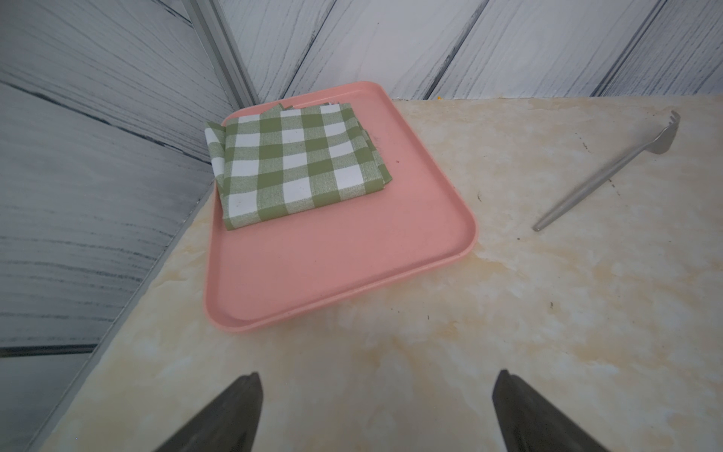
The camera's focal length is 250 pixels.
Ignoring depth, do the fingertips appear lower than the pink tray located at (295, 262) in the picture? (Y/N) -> Y.
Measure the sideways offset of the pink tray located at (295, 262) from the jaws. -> Left: 2.3 inches.
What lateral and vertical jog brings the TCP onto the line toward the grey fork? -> Right: 11.3 inches and up: 2.1 inches.
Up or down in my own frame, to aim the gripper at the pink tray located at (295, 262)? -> Down.
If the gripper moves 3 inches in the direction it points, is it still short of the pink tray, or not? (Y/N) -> Y.
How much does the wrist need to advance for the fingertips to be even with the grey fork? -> 7.8 inches.
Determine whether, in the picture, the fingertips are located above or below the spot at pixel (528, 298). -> Below.
